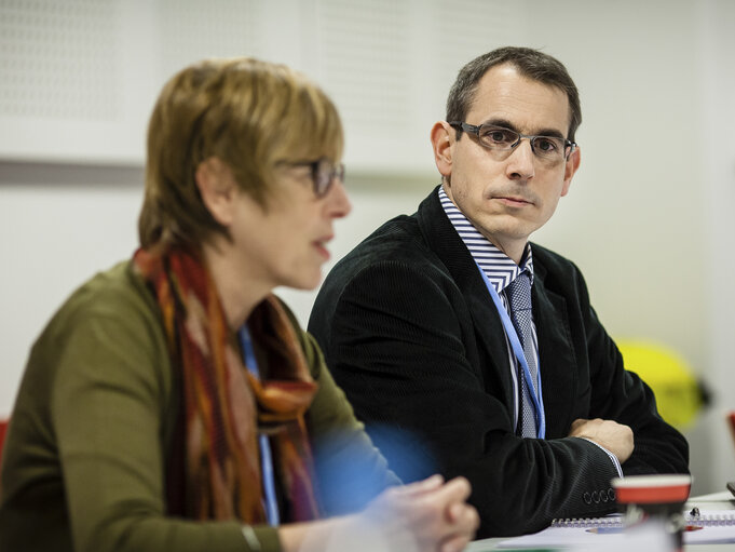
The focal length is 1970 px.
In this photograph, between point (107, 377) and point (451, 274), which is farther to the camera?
point (451, 274)

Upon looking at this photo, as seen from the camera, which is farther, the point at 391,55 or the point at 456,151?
the point at 391,55

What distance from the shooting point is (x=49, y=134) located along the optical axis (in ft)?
24.9

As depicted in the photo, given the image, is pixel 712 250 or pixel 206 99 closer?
pixel 206 99

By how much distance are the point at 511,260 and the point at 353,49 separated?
4.80 m

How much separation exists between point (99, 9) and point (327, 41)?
1.56 m

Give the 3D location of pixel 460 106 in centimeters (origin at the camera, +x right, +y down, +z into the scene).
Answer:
(23, -42, 493)

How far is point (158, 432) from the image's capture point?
8.23 feet

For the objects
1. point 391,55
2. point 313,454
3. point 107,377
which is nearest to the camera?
point 107,377

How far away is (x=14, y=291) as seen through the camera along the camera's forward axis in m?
7.55

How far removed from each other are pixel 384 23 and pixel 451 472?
593 cm

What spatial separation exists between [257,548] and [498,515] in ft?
4.88

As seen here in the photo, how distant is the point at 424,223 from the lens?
4.65 meters

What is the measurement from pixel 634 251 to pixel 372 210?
6.52ft

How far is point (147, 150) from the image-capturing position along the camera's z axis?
2.78 metres

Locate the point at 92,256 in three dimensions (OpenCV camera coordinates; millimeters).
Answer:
(-1101, -78, 7892)

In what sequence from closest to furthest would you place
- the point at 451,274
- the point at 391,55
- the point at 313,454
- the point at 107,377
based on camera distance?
the point at 107,377
the point at 313,454
the point at 451,274
the point at 391,55

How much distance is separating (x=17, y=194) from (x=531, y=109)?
338cm

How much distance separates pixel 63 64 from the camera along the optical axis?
25.2 feet

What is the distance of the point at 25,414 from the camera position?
2616 mm

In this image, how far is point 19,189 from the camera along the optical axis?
7608 mm

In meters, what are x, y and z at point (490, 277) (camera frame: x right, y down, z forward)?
(0.29, 0.00, 4.59)

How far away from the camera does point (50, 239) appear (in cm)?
772
